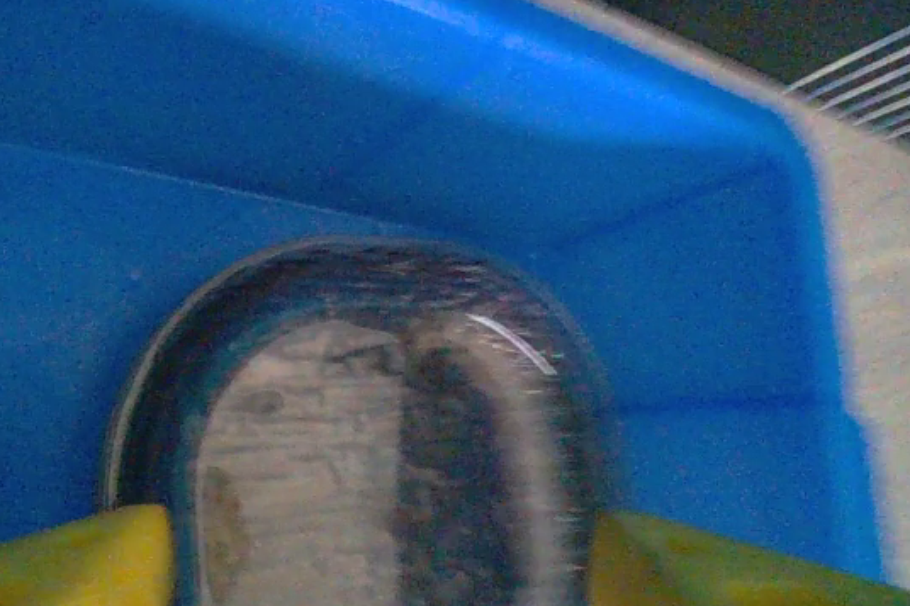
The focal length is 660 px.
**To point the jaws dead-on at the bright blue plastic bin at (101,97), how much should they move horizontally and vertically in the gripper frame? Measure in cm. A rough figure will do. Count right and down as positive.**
(-6, -5)

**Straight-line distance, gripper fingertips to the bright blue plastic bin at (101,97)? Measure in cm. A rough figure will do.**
11

